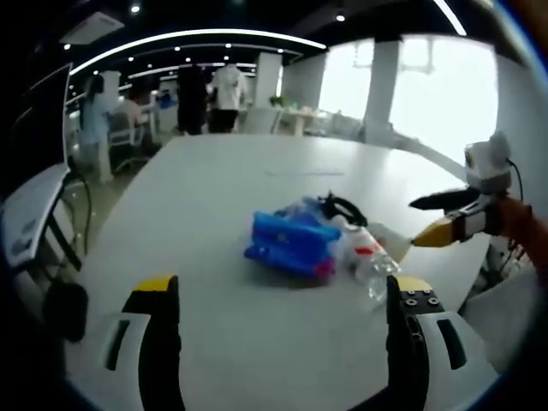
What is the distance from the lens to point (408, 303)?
6.6cm

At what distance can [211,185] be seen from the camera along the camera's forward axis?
0.452 metres

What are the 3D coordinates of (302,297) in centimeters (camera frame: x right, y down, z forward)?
(2.9, 12.9, 21.9)

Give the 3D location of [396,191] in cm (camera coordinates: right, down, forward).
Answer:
(42.5, -3.8, 57.2)

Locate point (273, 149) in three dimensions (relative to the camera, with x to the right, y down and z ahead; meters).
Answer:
(-0.034, -0.235, 0.793)

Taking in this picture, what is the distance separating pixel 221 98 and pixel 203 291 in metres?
2.650

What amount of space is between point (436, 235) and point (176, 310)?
218 mm

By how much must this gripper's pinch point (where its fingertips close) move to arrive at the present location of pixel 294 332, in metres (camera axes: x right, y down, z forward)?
(0.019, 0.104, 0.050)

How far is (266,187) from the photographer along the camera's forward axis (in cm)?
47.3

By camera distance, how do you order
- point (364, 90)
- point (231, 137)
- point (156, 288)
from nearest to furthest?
point (156, 288)
point (231, 137)
point (364, 90)

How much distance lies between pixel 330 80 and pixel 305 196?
14.574 feet

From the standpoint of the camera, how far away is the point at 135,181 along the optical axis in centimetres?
42.9

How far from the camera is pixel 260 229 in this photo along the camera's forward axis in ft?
0.796

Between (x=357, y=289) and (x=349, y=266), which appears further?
(x=349, y=266)

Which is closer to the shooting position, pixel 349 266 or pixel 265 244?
pixel 265 244

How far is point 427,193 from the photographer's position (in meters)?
0.622

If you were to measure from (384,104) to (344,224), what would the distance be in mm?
3132

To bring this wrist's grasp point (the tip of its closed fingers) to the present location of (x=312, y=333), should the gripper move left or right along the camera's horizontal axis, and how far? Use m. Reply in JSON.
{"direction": "right", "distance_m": 0.040}

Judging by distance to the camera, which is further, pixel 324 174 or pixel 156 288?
pixel 324 174

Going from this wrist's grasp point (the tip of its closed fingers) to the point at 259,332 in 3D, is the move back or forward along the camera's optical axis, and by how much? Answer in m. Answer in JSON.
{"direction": "forward", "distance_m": 0.046}

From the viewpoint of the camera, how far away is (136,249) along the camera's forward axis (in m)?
0.233

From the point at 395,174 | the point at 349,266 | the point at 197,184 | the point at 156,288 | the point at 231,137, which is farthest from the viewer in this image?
the point at 231,137

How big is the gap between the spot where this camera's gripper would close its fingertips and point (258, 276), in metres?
0.134

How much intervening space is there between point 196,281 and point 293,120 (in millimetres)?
4018

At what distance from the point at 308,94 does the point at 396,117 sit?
2984 millimetres

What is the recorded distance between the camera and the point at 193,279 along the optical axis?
0.217m

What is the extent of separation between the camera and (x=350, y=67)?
114.12 inches
